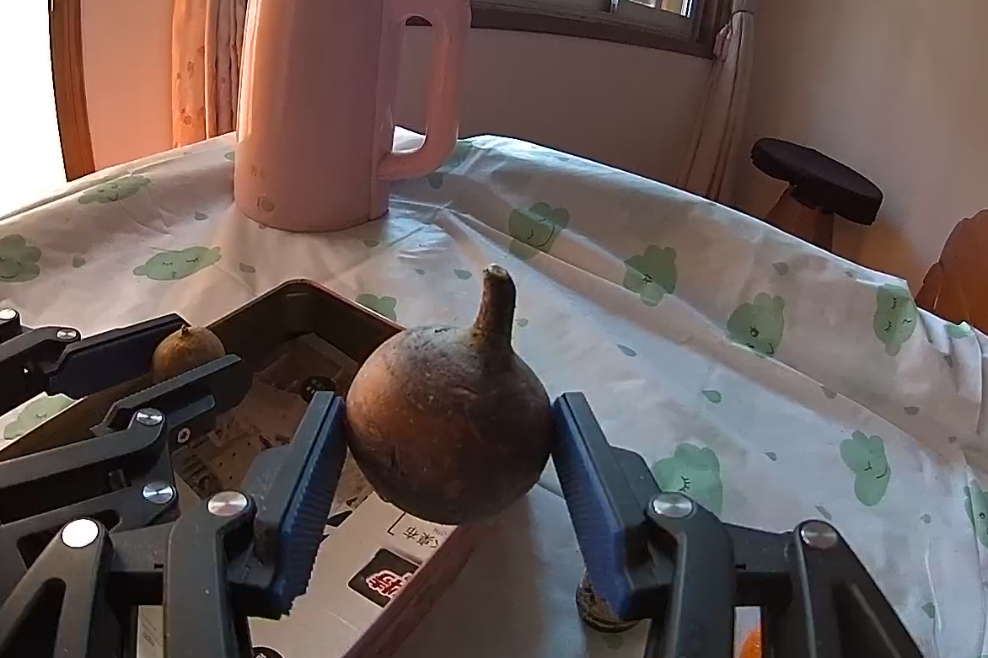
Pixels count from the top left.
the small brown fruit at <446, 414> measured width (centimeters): 4.2
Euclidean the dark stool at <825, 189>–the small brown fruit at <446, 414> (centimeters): 200.8
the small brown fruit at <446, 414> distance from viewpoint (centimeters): 9.9
